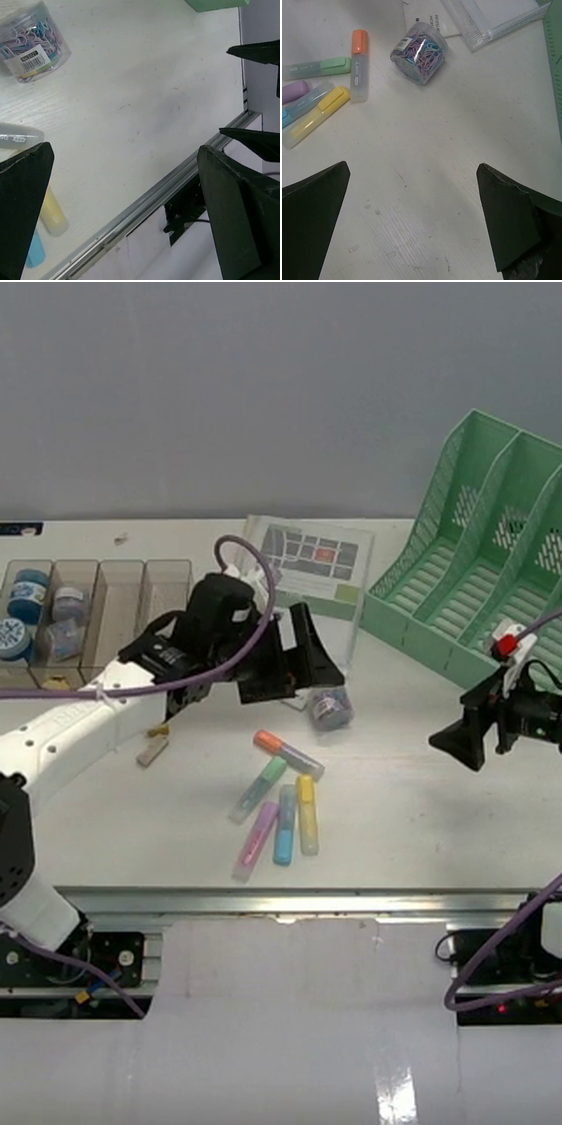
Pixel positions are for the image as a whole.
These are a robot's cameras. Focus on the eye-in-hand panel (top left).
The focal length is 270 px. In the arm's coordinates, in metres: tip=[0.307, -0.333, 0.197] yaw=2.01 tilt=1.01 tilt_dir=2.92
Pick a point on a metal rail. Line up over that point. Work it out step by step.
Metal rail: pixel (145, 206)
Where the gripper would land: (9, 117)
Offset right in the image ≈ 0.211 m
Offset up in the image ≈ -0.173 m
Image right, in the arm's axes = (cos(yaw), sin(yaw)) = (cos(2.01), sin(2.01)) = (-0.425, 0.905)
Image up, in the arm's axes = (-sin(yaw), cos(yaw)) = (-0.905, -0.425)
Move = offset right × image right + offset up × image up = 0.211 × (-0.425, 0.905) + (-0.173) × (-0.905, -0.425) = (0.067, 0.264) m
Target = tip + move = (0.307, -0.333) + (0.067, 0.264) = (0.374, -0.069) m
Length of the move = √(0.067² + 0.264²) = 0.272 m
Already lined up (within 0.02 m)? 0.272 ≥ 0.02, so no
